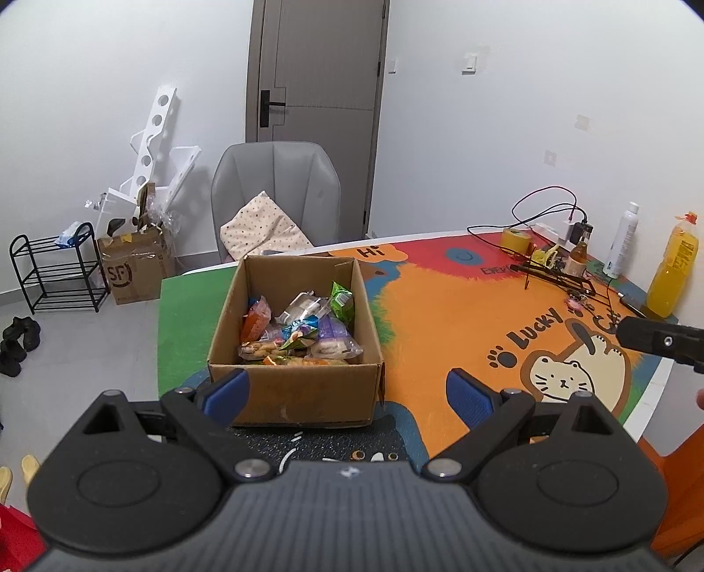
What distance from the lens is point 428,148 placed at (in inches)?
64.28

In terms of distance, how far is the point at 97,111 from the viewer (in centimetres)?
124.3

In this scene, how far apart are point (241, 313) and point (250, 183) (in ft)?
2.875

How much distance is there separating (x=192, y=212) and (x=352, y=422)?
6.365 ft

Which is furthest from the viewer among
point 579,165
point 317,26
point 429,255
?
point 317,26

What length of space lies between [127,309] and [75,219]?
27.54 inches

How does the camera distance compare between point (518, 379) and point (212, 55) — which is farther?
point (212, 55)

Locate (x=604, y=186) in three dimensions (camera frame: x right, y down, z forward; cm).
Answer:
(85.6, -36.0, 80.0)

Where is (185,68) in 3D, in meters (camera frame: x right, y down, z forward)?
(-0.931, -1.292, 1.374)

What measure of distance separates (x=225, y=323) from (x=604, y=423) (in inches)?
12.57

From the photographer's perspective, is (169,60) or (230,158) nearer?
(230,158)

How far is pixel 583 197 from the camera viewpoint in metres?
0.891

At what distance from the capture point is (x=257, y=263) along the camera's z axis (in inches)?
17.15

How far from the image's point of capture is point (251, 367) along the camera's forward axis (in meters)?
0.266

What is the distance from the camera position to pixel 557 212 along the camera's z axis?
97.6 centimetres

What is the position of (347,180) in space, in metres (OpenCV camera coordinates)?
(-0.004, -0.801, 2.219)

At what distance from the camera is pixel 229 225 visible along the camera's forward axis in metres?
1.063

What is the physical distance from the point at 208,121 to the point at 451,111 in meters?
1.366

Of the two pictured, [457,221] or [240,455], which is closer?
[240,455]

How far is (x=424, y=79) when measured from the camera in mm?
1509

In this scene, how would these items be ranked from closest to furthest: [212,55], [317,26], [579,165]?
[579,165] < [212,55] < [317,26]

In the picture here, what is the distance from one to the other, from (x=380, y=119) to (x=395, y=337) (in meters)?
2.000

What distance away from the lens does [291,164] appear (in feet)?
3.800
